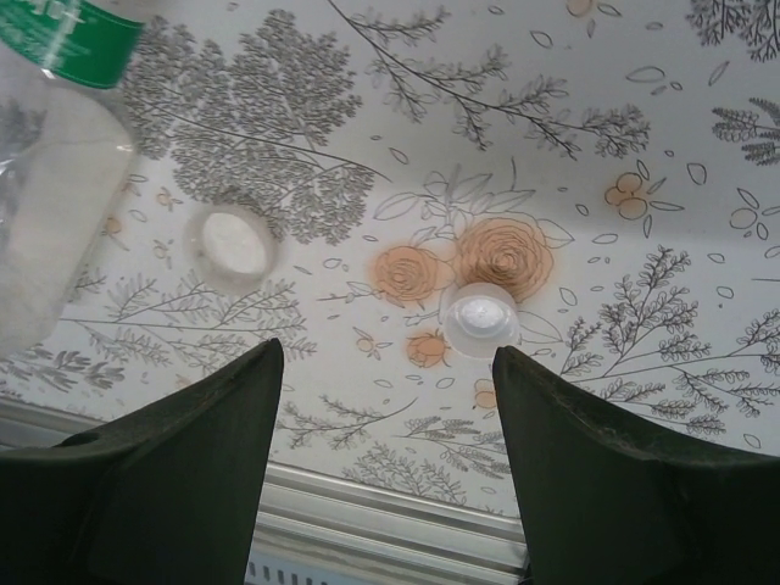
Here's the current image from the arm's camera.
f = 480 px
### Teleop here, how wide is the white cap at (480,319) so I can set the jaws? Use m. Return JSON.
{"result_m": 0.030}

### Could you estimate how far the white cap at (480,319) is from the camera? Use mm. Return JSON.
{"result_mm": 197}

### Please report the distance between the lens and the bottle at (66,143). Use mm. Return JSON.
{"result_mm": 217}

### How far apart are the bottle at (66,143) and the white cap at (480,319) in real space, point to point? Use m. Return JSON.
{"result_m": 0.203}

